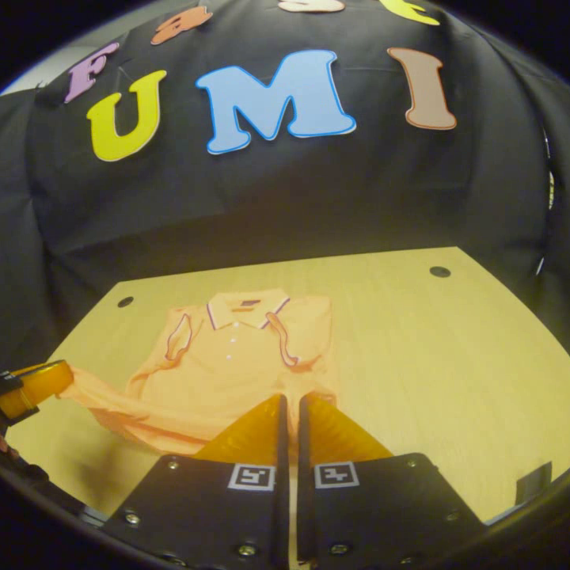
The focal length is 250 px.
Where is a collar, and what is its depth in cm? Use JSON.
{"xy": [263, 302], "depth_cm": 53.6}
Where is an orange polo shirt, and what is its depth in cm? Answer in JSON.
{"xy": [242, 351], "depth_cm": 41.5}
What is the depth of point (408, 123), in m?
0.403
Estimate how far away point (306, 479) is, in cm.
6.3
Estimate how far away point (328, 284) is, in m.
0.572
